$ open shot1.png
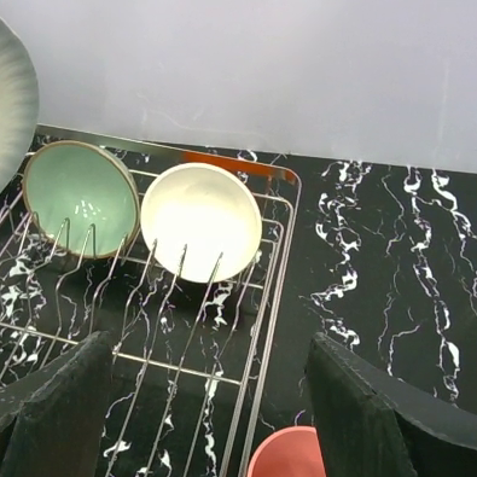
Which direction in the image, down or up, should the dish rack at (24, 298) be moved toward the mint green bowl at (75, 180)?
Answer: up
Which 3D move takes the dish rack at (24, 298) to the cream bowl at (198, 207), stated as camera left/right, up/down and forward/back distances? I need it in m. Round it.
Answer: right: 0.18, up: 0.09, back: 0.04
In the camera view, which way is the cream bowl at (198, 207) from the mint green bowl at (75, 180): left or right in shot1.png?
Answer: right
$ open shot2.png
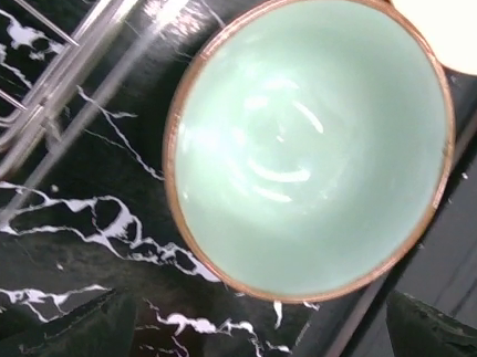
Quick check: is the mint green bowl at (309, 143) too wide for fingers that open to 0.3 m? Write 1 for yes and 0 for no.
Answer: 0
